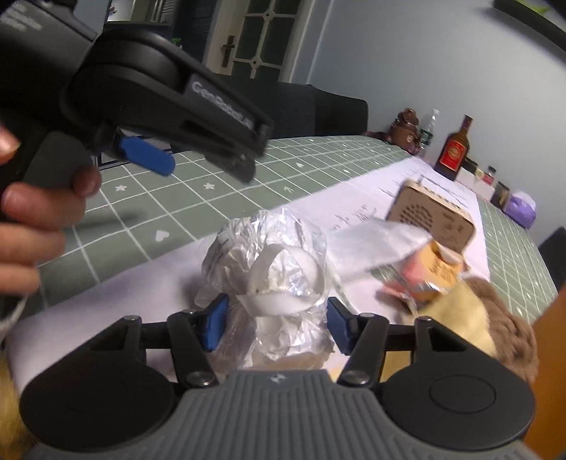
- Quick one: the orange snack packet seen at (430, 274) nearer the lens than the brown-yellow plush seen at (495, 318)?
- No
- How far away does the spot at pixel (191, 20) sit from the point where this was shot, in mm?
- I'd estimate 1455mm.
- Does the spot at pixel (199, 34) or the spot at pixel (406, 322) sit farther from the camera?
- That's the spot at pixel (199, 34).
- Tell me which of the spot at pixel (342, 69) and the spot at pixel (284, 278) is more distant from the lens.
- The spot at pixel (342, 69), by depth.
- Work out how far the spot at pixel (221, 316) is from the camera's viewpoint. Give it in mm.
- The spot at pixel (221, 316) sits about 111mm away.
